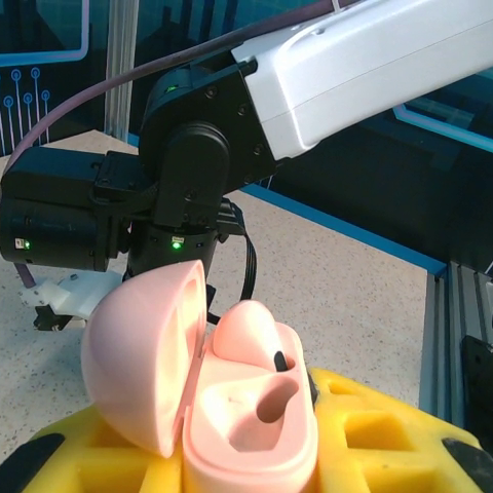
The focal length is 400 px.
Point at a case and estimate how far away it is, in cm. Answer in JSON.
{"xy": [250, 420], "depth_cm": 6.6}
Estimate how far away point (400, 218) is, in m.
0.724
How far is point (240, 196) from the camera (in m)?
0.735
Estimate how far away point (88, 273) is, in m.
0.325
